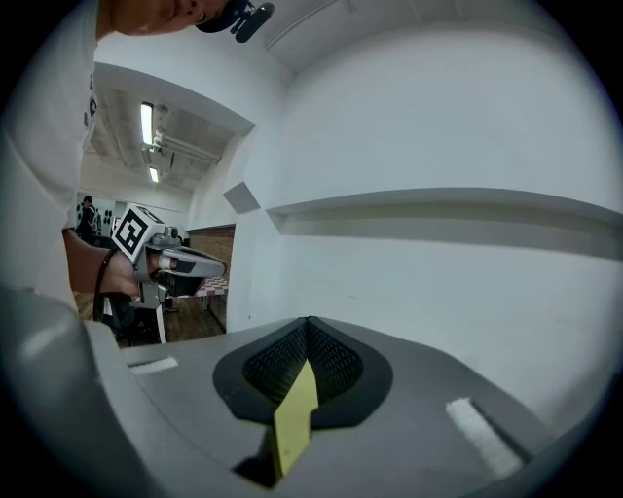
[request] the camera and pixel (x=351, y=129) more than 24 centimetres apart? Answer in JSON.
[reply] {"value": true}
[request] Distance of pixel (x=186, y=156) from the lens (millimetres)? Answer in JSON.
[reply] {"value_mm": 2048}
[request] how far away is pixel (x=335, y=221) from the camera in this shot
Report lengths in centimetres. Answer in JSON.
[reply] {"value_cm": 77.0}
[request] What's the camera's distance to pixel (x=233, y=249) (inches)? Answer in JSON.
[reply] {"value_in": 45.0}
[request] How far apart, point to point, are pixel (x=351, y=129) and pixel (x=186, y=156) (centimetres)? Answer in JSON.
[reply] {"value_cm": 320.5}
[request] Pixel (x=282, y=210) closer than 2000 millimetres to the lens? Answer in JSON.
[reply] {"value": true}
